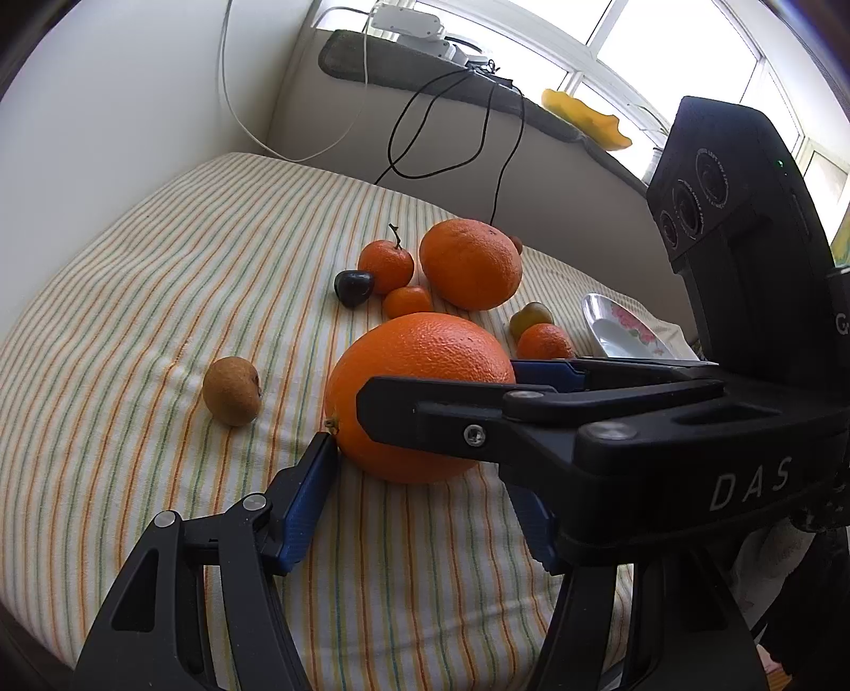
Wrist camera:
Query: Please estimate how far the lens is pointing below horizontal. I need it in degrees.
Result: 40°
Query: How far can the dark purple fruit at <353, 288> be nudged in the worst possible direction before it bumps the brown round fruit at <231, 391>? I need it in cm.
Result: 7.9 cm
